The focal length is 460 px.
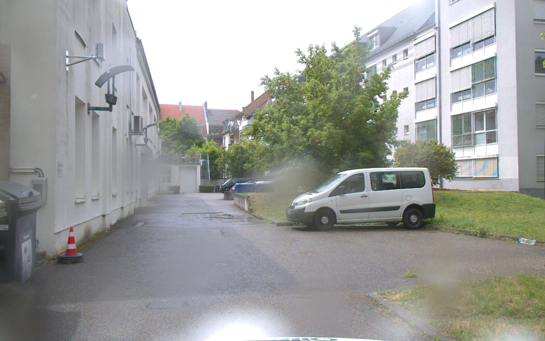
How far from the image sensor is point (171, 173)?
64.1m

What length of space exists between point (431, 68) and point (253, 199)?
20.0m

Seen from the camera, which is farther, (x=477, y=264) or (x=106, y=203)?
(x=106, y=203)

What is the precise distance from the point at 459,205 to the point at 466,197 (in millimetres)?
2903

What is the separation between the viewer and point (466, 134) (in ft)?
105

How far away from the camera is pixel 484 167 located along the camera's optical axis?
1191 inches

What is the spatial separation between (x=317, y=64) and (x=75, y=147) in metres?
17.4

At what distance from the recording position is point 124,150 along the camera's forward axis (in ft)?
60.1

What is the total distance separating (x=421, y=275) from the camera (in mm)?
6832

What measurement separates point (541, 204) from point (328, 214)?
43.6 feet

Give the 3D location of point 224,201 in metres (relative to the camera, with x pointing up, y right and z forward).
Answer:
(-2.23, -3.68, 32.27)

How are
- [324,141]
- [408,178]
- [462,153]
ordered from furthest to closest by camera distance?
[462,153] → [324,141] → [408,178]

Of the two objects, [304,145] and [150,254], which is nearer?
[150,254]

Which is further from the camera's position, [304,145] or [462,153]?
[462,153]

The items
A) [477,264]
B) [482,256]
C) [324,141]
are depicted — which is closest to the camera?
[477,264]

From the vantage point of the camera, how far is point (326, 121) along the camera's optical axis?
2145 cm

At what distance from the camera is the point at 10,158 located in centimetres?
856

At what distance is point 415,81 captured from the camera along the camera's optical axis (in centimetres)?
3733

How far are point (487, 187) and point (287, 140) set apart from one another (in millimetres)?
15677

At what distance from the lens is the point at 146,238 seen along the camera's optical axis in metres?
11.8

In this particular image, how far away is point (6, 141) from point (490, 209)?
1784cm

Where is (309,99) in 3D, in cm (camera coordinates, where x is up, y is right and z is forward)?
(364, 181, 2582)

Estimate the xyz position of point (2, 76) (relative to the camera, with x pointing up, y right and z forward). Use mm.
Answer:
(1583, -4996, 8328)
